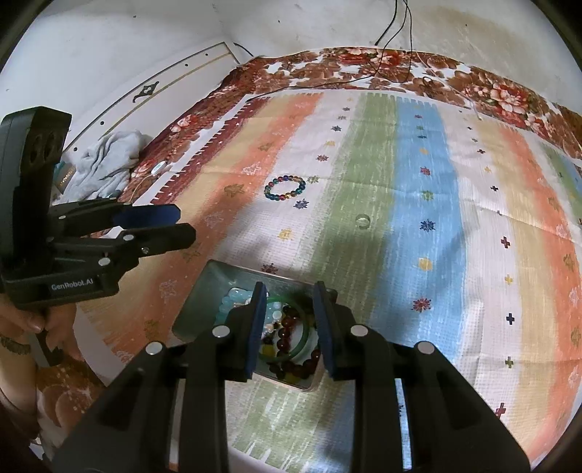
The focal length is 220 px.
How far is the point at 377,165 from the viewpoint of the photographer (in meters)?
0.36

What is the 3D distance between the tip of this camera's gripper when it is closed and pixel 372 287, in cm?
14.6

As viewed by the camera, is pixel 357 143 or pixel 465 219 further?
pixel 357 143

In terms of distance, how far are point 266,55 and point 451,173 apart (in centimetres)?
115.1

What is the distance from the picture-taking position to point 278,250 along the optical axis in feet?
0.98

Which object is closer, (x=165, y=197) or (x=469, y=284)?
(x=469, y=284)

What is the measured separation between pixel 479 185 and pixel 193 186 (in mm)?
558

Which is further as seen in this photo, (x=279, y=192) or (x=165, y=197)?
(x=165, y=197)

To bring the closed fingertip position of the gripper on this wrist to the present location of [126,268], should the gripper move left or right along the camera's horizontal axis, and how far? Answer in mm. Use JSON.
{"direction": "left", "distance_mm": 92}

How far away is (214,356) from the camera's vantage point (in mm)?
61

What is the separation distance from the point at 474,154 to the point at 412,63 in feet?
1.94

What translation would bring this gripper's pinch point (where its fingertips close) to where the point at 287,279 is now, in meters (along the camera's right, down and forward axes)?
(-0.005, 0.004, 0.072)

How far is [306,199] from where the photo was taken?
0.34 metres

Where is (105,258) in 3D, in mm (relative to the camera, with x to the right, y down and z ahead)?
(-97, 12, 86)

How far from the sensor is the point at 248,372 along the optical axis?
0.06 metres

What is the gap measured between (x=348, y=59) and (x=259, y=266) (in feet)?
3.08

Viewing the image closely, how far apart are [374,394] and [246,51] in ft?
4.72

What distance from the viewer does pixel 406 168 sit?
13.26 inches

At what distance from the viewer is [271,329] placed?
22.6 centimetres

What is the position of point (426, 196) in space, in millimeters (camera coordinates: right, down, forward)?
(207, -60, 294)

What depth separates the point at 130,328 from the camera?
26.2 centimetres

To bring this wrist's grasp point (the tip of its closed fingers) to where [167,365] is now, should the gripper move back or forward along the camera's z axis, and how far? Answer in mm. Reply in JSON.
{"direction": "back", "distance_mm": 73}

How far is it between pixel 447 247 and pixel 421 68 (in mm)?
802

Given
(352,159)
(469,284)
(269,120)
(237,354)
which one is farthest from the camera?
(269,120)

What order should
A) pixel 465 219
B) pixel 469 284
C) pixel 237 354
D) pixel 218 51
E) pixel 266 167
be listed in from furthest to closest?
pixel 218 51 → pixel 266 167 → pixel 465 219 → pixel 469 284 → pixel 237 354

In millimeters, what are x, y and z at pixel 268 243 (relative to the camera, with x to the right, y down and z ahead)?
(-31, 11, 308)

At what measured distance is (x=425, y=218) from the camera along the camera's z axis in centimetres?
27.4
